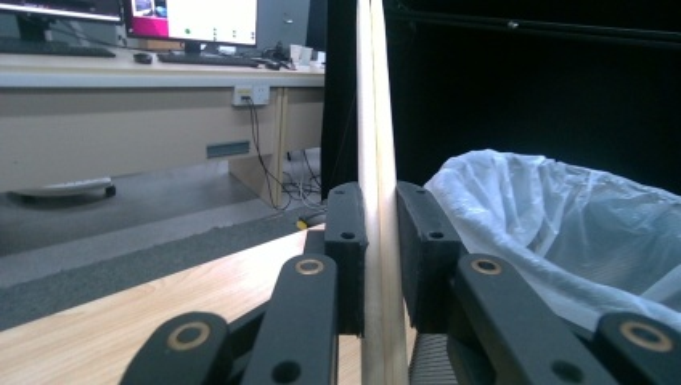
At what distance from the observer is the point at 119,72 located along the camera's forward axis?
120.4 cm

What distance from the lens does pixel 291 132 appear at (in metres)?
1.795

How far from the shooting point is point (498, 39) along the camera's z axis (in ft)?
3.923

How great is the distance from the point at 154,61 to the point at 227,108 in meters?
0.327

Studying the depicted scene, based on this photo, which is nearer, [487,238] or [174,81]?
[487,238]

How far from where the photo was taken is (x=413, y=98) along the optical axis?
5.060 ft

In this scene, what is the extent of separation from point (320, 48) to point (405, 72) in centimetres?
84.6

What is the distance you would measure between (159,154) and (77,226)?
0.536 metres

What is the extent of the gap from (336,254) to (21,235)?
1.903 metres

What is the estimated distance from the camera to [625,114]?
97.3 cm

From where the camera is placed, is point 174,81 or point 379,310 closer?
point 379,310

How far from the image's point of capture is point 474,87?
1.308 meters

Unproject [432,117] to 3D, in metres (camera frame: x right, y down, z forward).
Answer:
(0.398, -0.315, 1.483)

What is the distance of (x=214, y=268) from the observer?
0.548 metres

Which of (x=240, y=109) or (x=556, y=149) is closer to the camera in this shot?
(x=556, y=149)

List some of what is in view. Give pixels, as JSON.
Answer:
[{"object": "chopsticks", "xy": [375, 161]}]

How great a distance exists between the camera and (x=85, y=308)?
44.5 cm

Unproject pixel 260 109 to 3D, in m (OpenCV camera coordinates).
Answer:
(-0.368, -0.384, 1.627)
